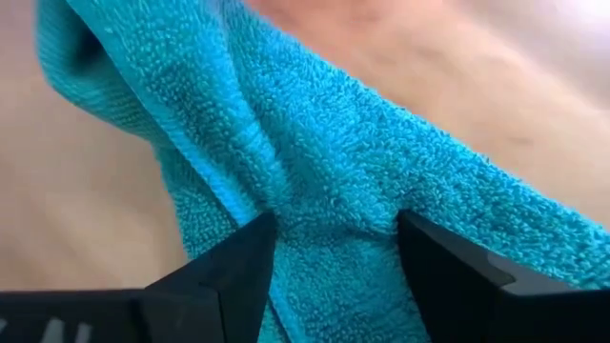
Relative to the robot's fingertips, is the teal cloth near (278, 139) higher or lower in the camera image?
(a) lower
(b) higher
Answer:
b
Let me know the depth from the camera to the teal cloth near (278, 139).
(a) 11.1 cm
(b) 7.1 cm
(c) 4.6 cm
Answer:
a
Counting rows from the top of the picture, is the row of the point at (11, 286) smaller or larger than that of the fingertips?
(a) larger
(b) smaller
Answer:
a
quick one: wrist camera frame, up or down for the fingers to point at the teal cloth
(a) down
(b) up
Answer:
b
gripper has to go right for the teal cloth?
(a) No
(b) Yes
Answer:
a
